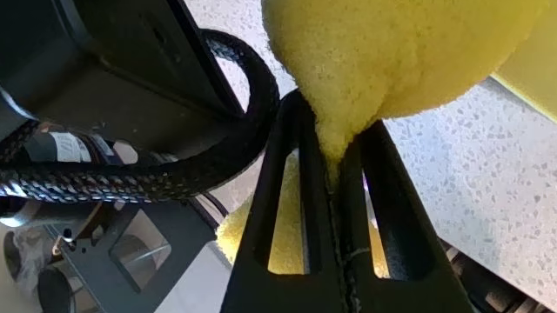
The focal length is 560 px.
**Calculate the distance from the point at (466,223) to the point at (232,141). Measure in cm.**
approx. 26.7 centimeters

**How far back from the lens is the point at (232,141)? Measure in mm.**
approx. 120 millimeters

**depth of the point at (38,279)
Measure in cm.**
approx. 179.2 centimeters

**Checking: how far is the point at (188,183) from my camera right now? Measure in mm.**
approx. 117 millimeters

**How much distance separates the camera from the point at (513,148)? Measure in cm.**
approx. 32.9 centimeters

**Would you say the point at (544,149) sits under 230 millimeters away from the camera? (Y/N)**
N

